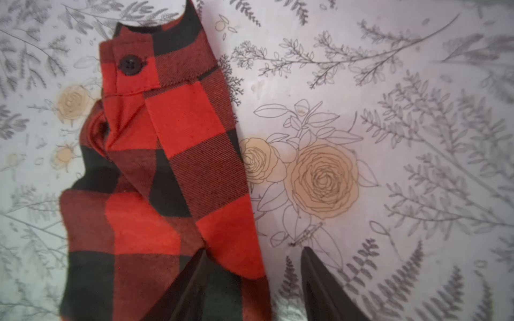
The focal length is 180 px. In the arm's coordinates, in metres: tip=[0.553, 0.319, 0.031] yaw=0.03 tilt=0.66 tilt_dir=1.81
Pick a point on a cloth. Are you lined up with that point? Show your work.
Cloth: at (158, 202)
Where the gripper would land, going straight down: (253, 255)
Offset right in the image: about -0.054 m
Offset up in the image: about 0.028 m
Image right, in the arm's axes = (cos(yaw), sin(yaw)) = (cos(0.03), sin(0.03)) = (1.000, 0.030)
Image up, in the arm's axes = (-sin(yaw), cos(yaw)) = (-0.030, 1.000)
Move = offset right * image right + offset up * image up = -0.054 * (1.000, 0.030) + 0.028 * (-0.030, 1.000) = (-0.055, 0.026) m
New position = tip + move = (0.553, 0.319) + (-0.055, 0.026) = (0.498, 0.345) m
Length of the move = sqrt((-0.055)^2 + 0.026^2) = 0.061 m
Lined up (within 0.02 m)? 0.061 >= 0.02, so no
